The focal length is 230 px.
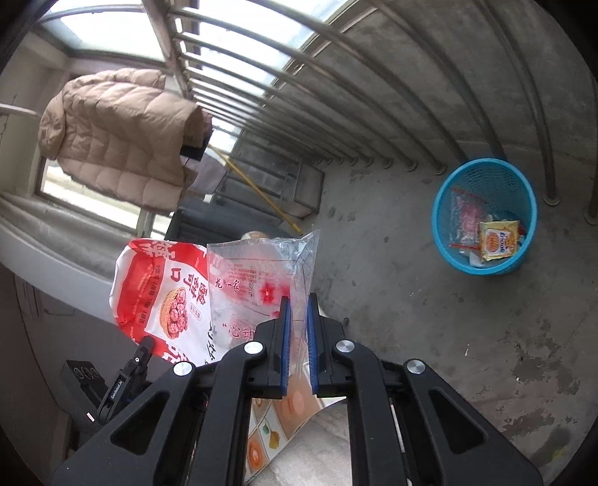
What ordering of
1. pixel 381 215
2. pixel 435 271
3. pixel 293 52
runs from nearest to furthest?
pixel 293 52
pixel 435 271
pixel 381 215

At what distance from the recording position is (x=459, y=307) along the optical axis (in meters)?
0.51

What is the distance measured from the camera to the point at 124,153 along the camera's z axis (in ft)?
2.39

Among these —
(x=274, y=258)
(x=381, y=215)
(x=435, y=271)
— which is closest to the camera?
(x=274, y=258)

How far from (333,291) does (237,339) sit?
35.89 inches

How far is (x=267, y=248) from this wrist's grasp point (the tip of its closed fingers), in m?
0.05

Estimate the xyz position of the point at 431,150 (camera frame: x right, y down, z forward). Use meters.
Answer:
(0.529, -0.375, 0.742)

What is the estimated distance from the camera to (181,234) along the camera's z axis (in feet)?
3.62

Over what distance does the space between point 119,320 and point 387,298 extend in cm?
77.9

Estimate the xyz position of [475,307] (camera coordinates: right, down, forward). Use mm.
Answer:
(481, 169, 468)

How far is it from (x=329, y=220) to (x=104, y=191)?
1188mm

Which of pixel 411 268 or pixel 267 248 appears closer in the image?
pixel 267 248

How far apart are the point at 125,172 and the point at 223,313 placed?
3.433ft

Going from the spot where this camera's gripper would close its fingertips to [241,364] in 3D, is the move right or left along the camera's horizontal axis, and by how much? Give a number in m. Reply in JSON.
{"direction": "left", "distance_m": 0.020}

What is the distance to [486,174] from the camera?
0.38 metres

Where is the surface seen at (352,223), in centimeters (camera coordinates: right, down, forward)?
(26.2, -10.3, 108.0)

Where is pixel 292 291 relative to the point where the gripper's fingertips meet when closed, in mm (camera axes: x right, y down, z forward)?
(-5, -7, 17)

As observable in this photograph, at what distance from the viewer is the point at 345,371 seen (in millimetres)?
71

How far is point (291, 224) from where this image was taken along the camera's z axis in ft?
5.02

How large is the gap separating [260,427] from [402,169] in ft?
3.28

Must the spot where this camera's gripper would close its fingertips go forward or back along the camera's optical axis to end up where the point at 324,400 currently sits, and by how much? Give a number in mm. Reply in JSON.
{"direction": "forward", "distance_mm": 86}

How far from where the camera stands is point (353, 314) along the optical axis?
2.897ft

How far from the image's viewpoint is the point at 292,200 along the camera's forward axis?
1.37 m

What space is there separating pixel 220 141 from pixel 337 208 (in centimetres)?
106.6

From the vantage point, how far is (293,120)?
1.13 meters

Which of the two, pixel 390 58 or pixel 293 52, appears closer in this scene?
pixel 390 58
